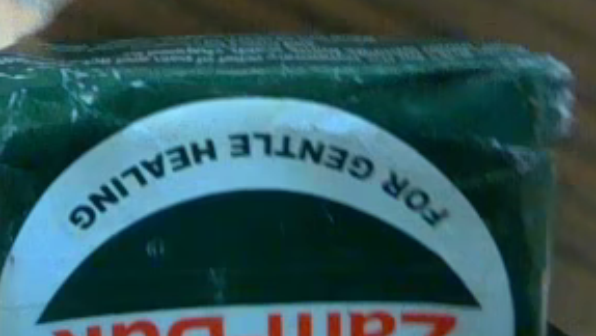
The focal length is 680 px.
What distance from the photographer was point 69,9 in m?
0.088

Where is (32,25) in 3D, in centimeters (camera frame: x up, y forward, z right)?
(1.9, 8.8, -3.6)

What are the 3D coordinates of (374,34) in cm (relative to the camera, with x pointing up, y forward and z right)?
(1.8, 9.2, 1.0)

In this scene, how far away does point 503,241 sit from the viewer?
0.070 metres

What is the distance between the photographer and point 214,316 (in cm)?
6.7

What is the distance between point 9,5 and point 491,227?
0.067 metres

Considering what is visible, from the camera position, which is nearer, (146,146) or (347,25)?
(146,146)

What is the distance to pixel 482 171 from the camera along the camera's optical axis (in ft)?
0.223

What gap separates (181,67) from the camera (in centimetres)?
6.4

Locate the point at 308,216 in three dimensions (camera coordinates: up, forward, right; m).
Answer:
(-0.005, 0.066, 0.001)

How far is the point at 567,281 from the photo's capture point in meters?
0.103

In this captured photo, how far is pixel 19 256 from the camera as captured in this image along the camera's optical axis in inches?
2.53

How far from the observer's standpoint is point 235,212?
0.215 ft

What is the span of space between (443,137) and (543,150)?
0.036ft

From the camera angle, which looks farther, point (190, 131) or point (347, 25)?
point (347, 25)

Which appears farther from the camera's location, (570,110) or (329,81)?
(570,110)

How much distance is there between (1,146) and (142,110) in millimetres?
14

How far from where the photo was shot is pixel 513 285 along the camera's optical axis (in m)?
0.071
